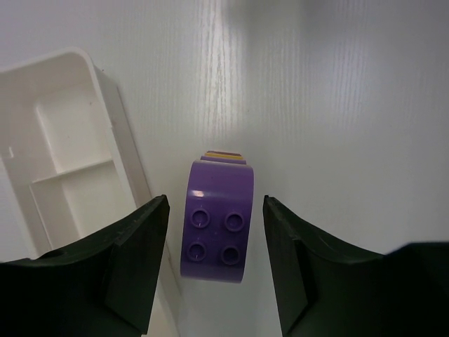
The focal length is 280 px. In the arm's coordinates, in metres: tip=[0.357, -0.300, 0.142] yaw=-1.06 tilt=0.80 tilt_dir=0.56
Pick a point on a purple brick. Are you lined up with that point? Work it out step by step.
Purple brick: at (219, 203)
Where the gripper would land if lowered vertically: (214, 203)
Gap right in the picture ≈ 0.004 m
Gap up in the picture ≈ 0.003 m
Picture right, in the arm's axes = (cos(yaw), sin(yaw)) = (cos(-1.06), sin(-1.06)) = (0.489, -0.872)
Picture up, in the arm's axes = (-sin(yaw), cos(yaw)) = (0.872, 0.489)
Move = gap right × picture right + gap up × picture up = 0.004 × (0.489, -0.872) + 0.003 × (0.872, 0.489) = (0.005, -0.002) m
New position = tip + move = (0.357, -0.300) + (0.005, -0.002) = (0.362, -0.302) m
Distance to move = √(0.005² + (-0.002)²) = 0.005 m
Lined up (within 0.02 m)? 0.005 < 0.02, so yes
